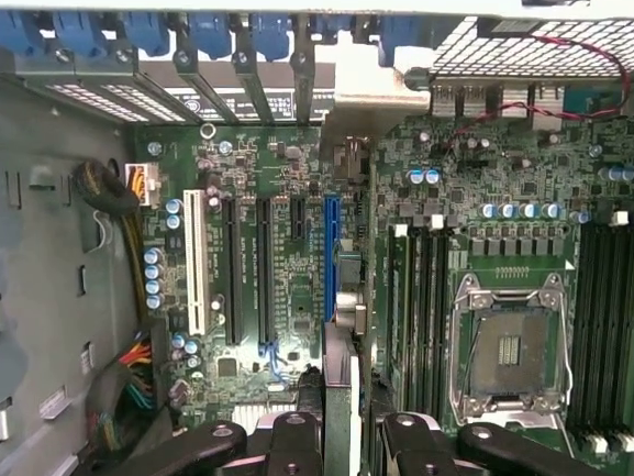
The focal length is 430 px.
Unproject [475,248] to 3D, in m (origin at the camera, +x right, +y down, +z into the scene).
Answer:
(0.098, 0.007, 0.266)

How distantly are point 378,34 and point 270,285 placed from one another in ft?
0.532

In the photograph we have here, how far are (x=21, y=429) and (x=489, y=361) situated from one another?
0.253 meters

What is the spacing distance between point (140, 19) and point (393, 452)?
142mm

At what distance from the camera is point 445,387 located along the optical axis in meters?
0.279

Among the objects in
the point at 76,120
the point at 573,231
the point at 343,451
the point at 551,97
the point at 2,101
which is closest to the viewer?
the point at 343,451

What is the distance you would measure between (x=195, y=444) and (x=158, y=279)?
0.618 ft

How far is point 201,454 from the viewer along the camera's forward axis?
0.290 ft

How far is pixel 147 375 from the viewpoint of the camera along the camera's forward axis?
0.816 ft

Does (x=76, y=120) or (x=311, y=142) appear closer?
(x=76, y=120)

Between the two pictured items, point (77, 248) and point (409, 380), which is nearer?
point (77, 248)

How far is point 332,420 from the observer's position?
12.3 centimetres

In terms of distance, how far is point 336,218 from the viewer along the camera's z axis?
25.8 cm

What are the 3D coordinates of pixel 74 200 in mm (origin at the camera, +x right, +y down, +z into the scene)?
(-114, -17, 203)

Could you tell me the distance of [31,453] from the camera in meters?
0.164

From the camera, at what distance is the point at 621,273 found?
275 millimetres

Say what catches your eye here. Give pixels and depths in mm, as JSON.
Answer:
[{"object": "gpu", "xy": [342, 386], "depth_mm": 126}, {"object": "silver processor socket", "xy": [511, 352], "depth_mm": 278}, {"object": "green motherboard", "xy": [520, 183], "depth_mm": 269}]

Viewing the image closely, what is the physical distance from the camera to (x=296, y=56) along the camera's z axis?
0.500 feet
